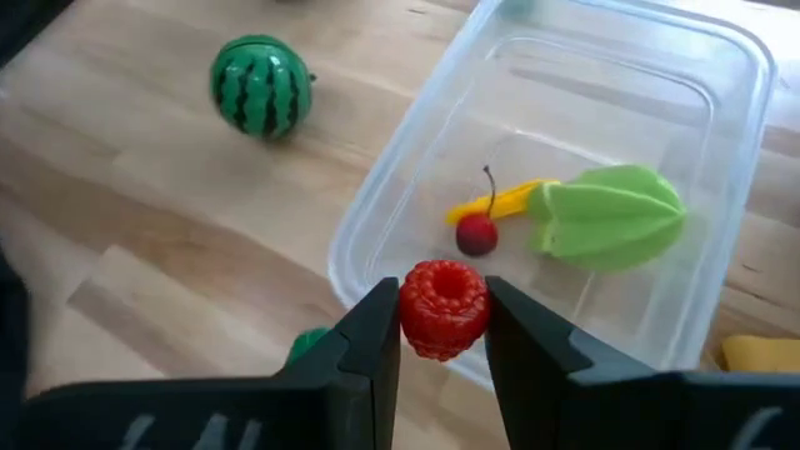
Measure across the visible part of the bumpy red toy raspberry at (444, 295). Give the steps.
Physical span ≈ 2.4 cm
Opposite edges: (444, 260), (444, 361)
Span in the image = 361 − 260 = 101 px
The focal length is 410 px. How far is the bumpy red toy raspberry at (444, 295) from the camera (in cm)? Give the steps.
Depth = focal length × physical span / span in the image = 410 × 2.4 / 101 = 9.7 cm
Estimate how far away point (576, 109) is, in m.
0.258
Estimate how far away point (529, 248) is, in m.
0.226
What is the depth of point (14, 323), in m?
0.242
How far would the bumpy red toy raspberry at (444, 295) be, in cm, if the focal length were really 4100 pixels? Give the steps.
Depth = focal length × physical span / span in the image = 4100 × 2.4 / 101 = 97.4 cm
